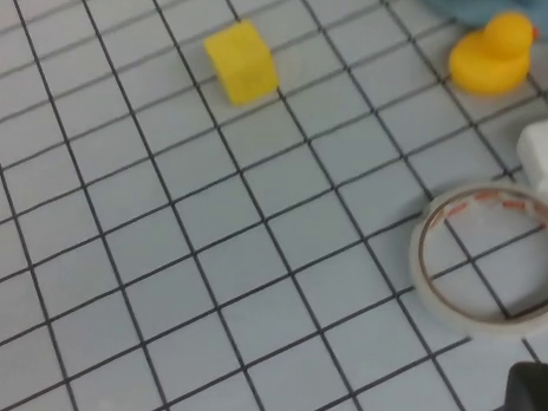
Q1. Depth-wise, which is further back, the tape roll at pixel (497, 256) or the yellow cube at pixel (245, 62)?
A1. yellow cube

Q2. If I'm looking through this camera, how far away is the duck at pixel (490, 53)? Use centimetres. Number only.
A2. 44.5

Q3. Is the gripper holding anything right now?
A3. No, nothing appears to be held by the gripper in this view.

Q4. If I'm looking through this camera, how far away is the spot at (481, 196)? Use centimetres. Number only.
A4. 42.3

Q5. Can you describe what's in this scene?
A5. A white surface with a grid of dark lines has a few small objects on it, including a yellow block, a yellow toy duck and a roll of tape. A white object is partly visible at the right edge, and something blue sits in the top right corner. A dark shape also pokes in at the bottom right.

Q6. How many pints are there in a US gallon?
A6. Eight pints

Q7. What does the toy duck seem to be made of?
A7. It looks like it's made of smooth rubber or soft plastic.

